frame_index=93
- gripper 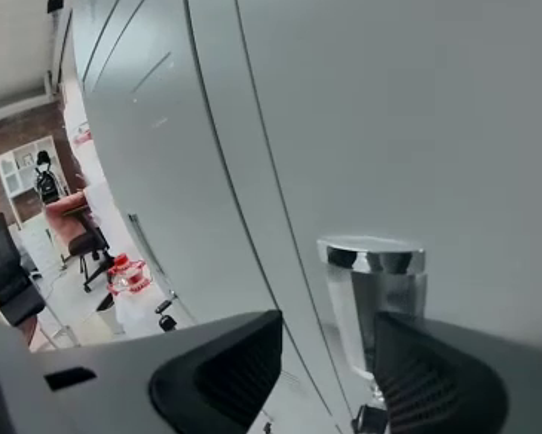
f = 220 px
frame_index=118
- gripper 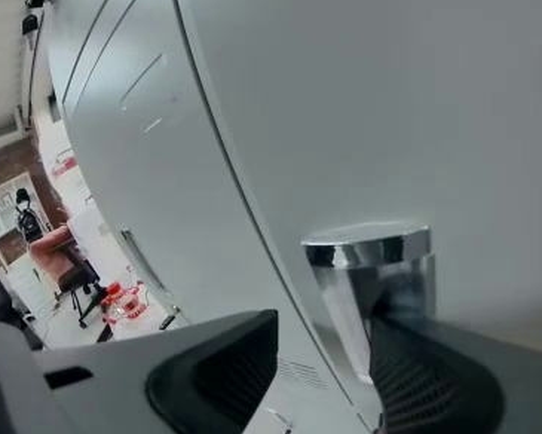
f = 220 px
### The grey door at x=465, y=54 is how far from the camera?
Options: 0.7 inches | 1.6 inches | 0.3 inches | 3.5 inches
1.6 inches

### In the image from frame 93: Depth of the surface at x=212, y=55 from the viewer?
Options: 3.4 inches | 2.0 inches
3.4 inches

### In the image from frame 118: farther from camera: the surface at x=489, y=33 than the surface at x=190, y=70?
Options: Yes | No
No

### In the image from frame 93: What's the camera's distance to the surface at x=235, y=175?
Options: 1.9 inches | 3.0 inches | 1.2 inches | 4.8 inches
4.8 inches

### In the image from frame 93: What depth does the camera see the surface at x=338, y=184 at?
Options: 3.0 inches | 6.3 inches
3.0 inches

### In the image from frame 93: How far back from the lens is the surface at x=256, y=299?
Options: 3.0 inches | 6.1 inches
6.1 inches

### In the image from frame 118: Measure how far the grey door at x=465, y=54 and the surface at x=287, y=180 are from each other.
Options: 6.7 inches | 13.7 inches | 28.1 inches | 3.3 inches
3.3 inches

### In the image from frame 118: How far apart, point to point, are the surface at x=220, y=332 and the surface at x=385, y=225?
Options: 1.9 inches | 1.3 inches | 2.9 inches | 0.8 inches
2.9 inches

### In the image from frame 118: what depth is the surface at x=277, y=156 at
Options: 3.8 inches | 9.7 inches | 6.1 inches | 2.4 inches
3.8 inches

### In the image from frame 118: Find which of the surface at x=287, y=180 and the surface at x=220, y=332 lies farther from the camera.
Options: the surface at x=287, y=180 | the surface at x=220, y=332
the surface at x=287, y=180

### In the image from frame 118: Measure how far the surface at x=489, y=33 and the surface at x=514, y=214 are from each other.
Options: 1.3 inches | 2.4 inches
2.4 inches

